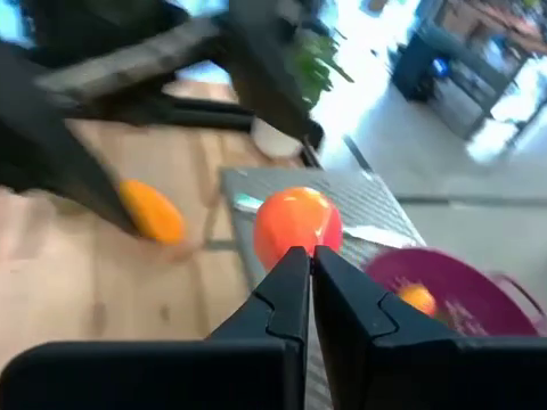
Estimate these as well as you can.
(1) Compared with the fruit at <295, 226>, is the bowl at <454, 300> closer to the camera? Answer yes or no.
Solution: No
